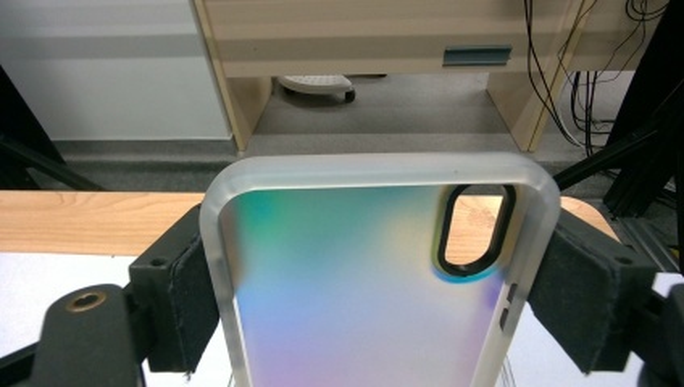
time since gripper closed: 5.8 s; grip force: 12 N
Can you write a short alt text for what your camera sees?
A gripper's dark jaws on either side of a translucent, rainbow-tinted phone case above a work surface, with office furniture and cables behind.
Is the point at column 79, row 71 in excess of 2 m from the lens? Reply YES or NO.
NO
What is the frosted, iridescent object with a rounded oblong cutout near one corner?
A phone case
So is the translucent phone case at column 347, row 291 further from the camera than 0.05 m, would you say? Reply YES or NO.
YES
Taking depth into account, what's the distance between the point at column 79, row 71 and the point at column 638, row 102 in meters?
approximately 1.809 m
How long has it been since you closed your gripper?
5.8 s
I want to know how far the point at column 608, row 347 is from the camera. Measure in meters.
approximately 0.066 m
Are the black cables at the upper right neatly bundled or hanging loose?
They are hanging loose in a tangle.
